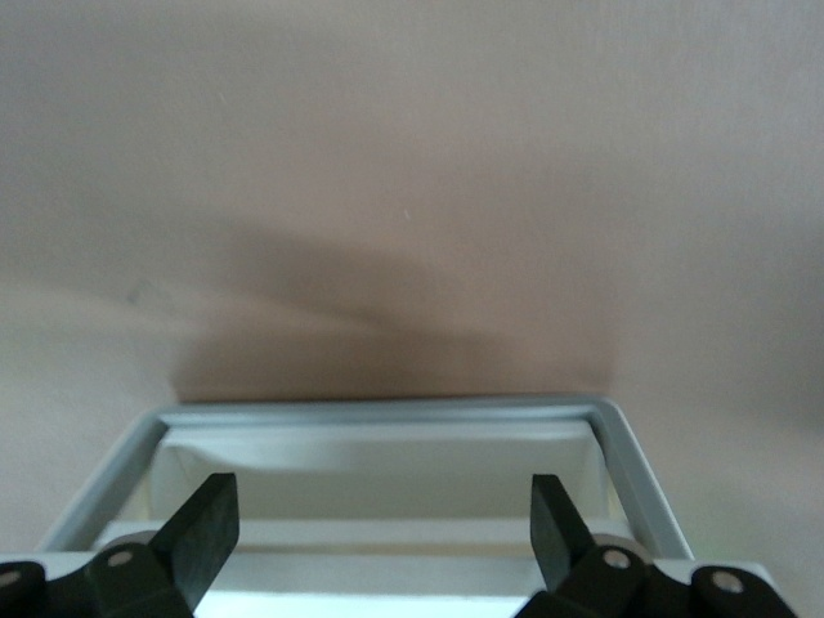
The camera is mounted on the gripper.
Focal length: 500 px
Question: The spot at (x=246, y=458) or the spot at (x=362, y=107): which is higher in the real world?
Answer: the spot at (x=246, y=458)

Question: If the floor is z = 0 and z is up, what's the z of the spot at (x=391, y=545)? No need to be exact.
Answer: 95 mm

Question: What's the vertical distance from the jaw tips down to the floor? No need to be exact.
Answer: 125 mm

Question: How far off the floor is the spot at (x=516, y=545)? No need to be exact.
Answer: 94 mm

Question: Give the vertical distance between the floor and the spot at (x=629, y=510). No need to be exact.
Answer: 77 mm

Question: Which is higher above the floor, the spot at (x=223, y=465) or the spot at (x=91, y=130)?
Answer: the spot at (x=223, y=465)

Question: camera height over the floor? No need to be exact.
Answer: 234 mm

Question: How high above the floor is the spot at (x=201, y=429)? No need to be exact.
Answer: 19 mm

